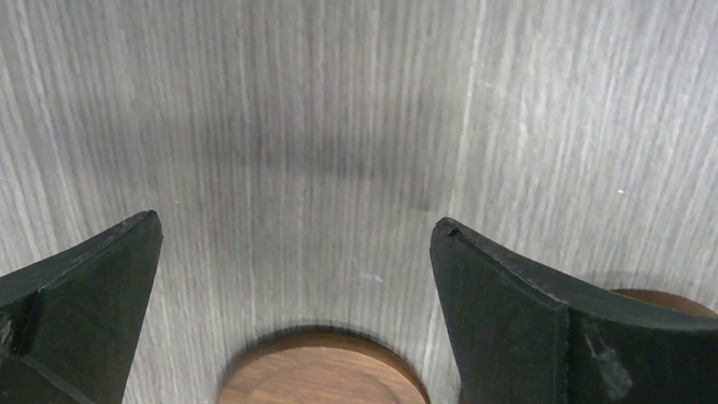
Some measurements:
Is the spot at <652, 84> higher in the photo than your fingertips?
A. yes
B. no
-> A.
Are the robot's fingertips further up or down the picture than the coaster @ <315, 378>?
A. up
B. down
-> A.
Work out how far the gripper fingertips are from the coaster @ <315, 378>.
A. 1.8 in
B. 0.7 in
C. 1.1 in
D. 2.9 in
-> D.
